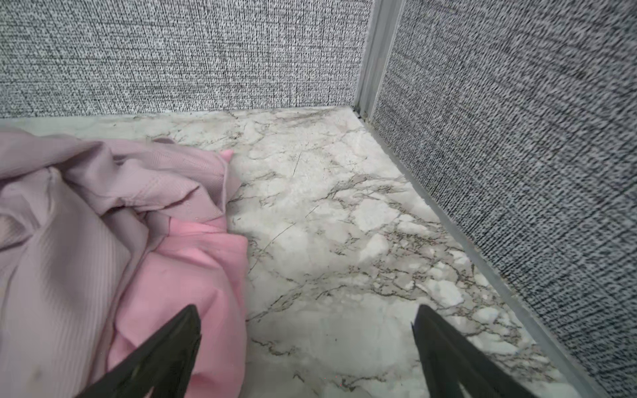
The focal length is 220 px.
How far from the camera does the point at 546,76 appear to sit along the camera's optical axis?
0.679 feet

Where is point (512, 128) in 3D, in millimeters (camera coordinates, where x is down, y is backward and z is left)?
(-63, -239, -217)

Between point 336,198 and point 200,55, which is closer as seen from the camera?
point 336,198

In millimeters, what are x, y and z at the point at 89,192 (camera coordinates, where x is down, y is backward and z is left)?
(1, -149, 148)

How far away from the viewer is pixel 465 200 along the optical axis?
0.985 ft

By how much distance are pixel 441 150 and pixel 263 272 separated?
0.30 metres

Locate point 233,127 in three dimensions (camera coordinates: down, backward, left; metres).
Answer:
(-0.096, -0.358, 0.122)

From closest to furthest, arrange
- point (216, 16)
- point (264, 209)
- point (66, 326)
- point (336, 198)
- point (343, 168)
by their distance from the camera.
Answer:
point (66, 326)
point (264, 209)
point (336, 198)
point (343, 168)
point (216, 16)

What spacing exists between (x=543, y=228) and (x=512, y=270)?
6.0 cm

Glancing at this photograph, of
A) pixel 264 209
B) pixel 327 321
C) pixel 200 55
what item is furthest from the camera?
pixel 200 55

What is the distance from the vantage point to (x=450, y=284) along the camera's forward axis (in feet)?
0.67

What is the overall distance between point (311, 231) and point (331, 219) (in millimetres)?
28

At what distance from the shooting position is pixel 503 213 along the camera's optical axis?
0.842ft

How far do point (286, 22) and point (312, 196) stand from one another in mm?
297

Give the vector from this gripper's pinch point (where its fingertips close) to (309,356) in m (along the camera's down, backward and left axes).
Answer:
(0.060, -0.064, -0.001)

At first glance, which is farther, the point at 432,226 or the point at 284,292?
the point at 432,226

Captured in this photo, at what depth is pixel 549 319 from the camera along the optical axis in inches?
8.94

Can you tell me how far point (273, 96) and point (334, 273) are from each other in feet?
1.16

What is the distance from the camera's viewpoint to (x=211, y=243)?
18.2cm

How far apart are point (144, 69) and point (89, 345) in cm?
39.9

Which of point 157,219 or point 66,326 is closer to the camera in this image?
point 66,326

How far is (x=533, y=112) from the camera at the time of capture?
8.65 inches

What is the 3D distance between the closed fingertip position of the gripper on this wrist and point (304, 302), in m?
0.10

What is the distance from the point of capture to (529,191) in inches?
9.06

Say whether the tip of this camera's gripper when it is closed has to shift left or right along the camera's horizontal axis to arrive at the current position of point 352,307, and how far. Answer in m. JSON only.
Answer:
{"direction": "right", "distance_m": 0.036}

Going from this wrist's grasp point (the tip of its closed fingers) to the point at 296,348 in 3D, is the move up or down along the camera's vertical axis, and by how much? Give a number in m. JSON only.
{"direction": "down", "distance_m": 0.056}

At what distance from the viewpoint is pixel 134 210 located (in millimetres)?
169
